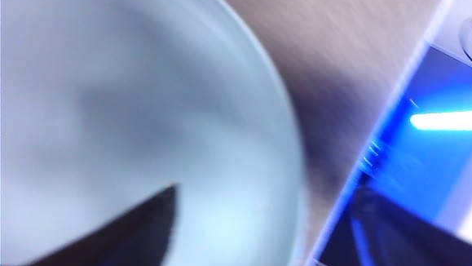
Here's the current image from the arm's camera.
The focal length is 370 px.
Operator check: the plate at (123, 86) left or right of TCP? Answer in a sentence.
Aligning the TCP with the plate at (123, 86) requires a shift to the left.
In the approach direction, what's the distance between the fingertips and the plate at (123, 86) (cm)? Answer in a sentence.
The gripper's remaining advance to be level with the plate at (123, 86) is 5.4cm.
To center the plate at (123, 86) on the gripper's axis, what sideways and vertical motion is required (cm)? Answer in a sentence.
To line the gripper up with the plate at (123, 86) in its own frame, it should move 6.8cm left and 2.5cm up.
